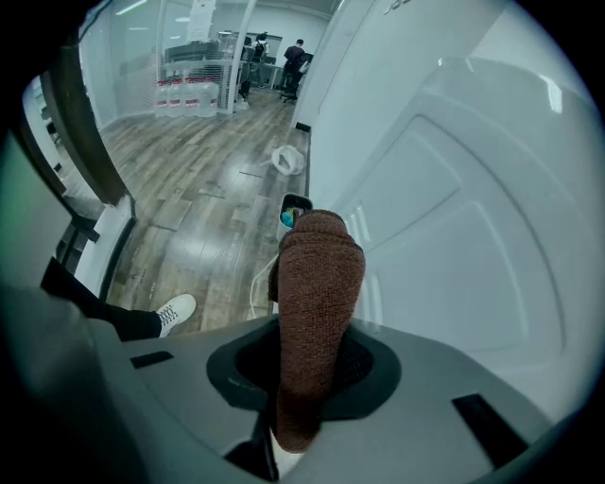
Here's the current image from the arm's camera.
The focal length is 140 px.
| closer to viewer point (198, 320) vs point (195, 170) | point (198, 320) |
| deeper object, point (353, 296) vs point (223, 309) | point (223, 309) |
| foreground pick, point (311, 277) vs point (202, 260) | point (311, 277) |
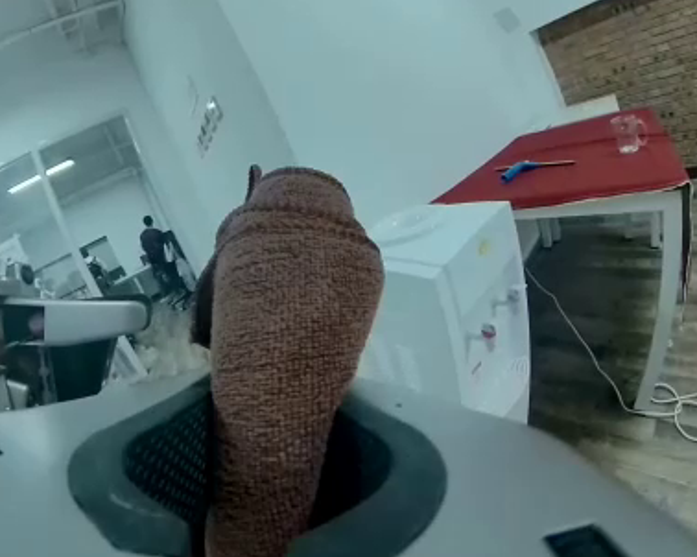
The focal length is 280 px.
| closer to viewer the brown cloth seen at (284, 347) vs point (233, 139) | the brown cloth seen at (284, 347) |
| deeper object, point (393, 47) vs point (168, 312) | point (168, 312) |
| foreground pick, point (35, 176) vs point (281, 240) | point (281, 240) |
